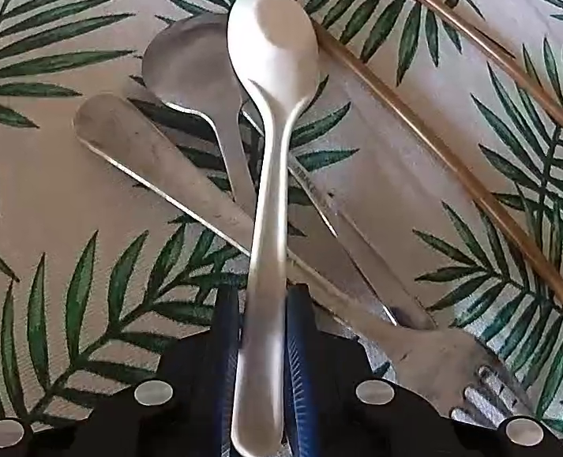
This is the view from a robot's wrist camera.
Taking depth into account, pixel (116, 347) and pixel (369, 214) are 3.4 inches apart.
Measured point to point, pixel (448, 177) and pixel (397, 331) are 2.2 inches apart.
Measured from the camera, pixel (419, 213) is 6.0 inches away.
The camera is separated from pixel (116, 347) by 5.1 inches.
